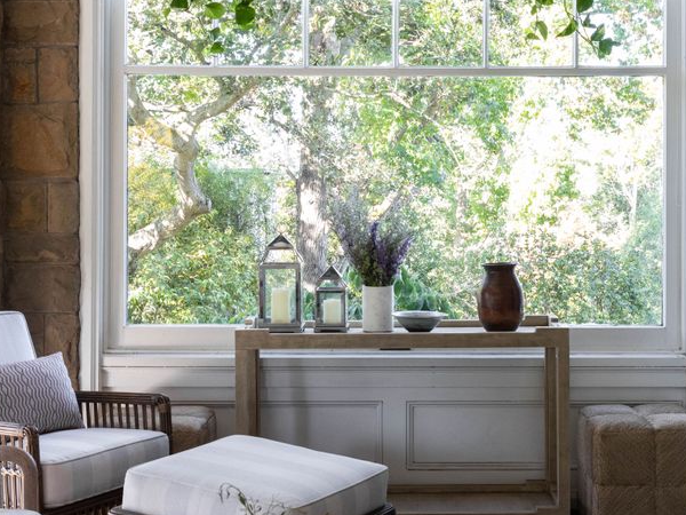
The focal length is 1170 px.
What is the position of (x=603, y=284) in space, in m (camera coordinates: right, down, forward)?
(1.10, 0.11, 4.87)

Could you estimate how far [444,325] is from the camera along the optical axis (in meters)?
4.59

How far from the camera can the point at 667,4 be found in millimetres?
4789

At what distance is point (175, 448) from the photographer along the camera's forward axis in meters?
4.56

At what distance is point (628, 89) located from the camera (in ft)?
15.9

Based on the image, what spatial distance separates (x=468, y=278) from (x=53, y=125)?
1791mm

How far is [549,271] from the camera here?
4904 millimetres

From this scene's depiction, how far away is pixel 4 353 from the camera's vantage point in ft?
14.1

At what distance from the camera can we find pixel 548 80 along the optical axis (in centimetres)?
487

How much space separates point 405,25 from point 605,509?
213 cm

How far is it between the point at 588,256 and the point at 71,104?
220 centimetres

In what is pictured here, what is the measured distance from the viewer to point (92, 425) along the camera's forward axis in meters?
4.43

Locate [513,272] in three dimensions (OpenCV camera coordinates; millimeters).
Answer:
(651, 59, 4438)

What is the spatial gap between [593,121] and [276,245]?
1.43 meters

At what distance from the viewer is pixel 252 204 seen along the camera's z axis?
502 centimetres

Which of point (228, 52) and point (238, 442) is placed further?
point (228, 52)

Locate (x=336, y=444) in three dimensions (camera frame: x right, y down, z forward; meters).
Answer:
(-0.02, 0.77, 4.88)

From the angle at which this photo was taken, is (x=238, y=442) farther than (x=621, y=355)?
No

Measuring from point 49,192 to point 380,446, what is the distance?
66.2 inches

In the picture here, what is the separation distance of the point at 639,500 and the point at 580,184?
1.35 meters
